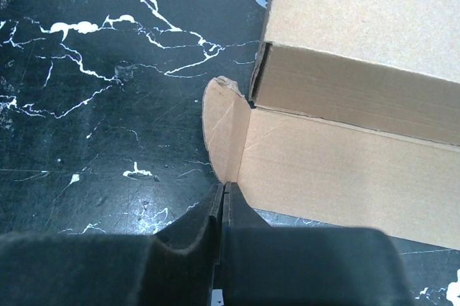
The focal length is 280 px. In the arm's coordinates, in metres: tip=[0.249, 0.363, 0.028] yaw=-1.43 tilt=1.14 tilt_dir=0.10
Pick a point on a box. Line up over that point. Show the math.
Box: at (366, 146)
Spot straight below the gripper: (223, 190)
Error right in the image: about 0.086 m
Error up in the image: about 0.026 m
Image right, in the arm's axes = (cos(yaw), sin(yaw)) = (cos(-1.43), sin(-1.43)) = (0.140, -0.990)
Image up, in the arm's axes = (-sin(yaw), cos(yaw)) = (0.990, 0.140)
Move = error right * image right + error up * image up = 0.086 * (0.140, -0.990) + 0.026 * (0.990, 0.140) = (0.038, -0.081) m
Target = tip + move = (0.249, 0.363) + (0.038, -0.081) = (0.287, 0.282) m
Distance to move = sqrt(0.038^2 + (-0.081)^2) = 0.089 m
Lined up already (within 0.02 m)? 0.089 >= 0.02, so no
